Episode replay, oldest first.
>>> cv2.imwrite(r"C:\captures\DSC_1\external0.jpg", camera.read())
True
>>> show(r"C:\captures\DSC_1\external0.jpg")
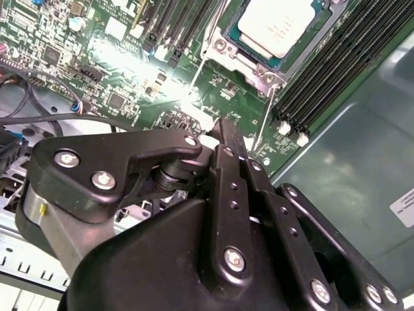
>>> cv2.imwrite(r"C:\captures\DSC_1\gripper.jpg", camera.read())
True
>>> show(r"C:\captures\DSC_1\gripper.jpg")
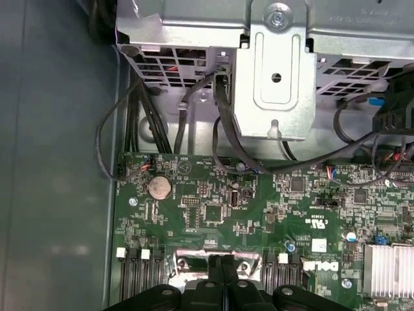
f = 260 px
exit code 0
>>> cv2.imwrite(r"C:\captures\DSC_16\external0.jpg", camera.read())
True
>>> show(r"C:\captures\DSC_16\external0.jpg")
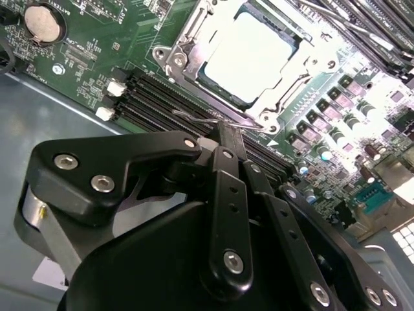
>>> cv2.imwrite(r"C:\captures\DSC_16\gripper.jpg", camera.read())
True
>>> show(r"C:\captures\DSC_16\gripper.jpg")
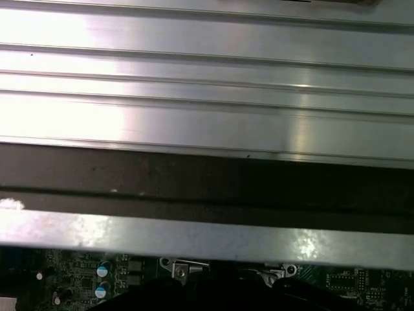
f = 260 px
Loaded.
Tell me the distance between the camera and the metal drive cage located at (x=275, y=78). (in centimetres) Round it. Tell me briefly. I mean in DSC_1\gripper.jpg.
16 centimetres, roughly.

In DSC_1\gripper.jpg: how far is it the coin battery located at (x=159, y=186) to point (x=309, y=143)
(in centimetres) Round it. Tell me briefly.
Around 15 centimetres, point to point.

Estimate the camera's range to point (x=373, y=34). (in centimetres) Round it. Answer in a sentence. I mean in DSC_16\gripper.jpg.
I'd say 21 centimetres.

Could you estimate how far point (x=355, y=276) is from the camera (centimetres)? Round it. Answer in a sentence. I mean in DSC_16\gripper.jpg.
Its depth is about 19 centimetres.

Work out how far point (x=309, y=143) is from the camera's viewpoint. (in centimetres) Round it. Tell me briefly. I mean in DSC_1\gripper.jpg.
About 25 centimetres.

